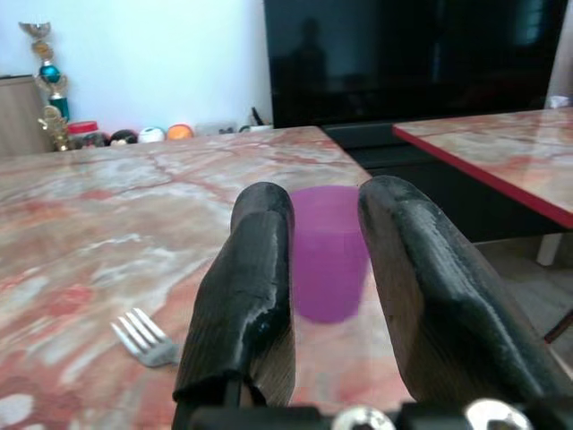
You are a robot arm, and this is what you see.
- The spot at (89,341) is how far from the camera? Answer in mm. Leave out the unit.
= 259
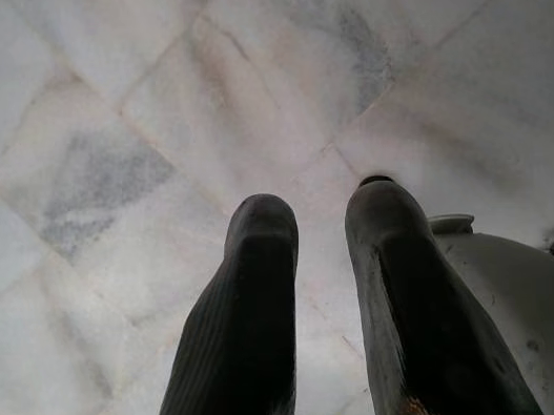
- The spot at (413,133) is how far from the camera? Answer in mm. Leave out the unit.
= 609
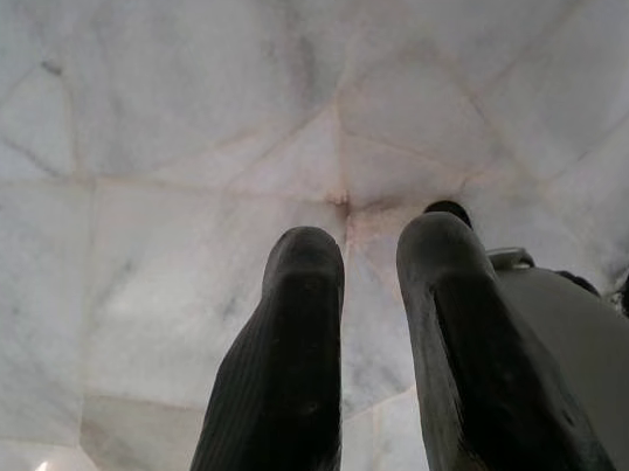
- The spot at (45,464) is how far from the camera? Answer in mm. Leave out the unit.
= 754
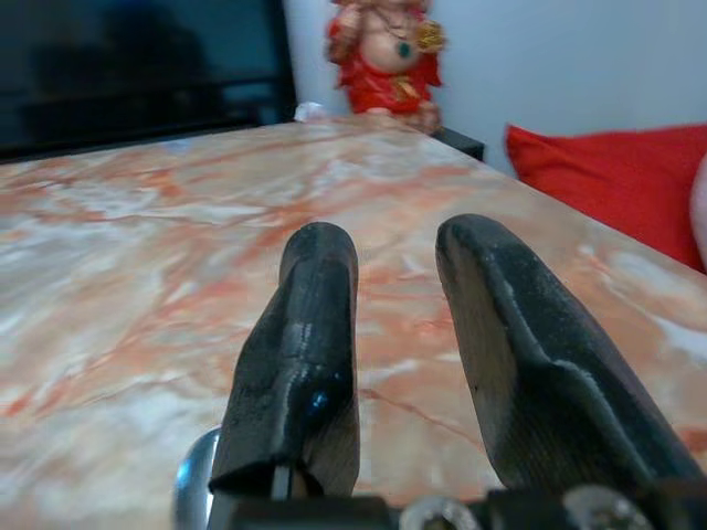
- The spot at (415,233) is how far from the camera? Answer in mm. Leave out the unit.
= 390
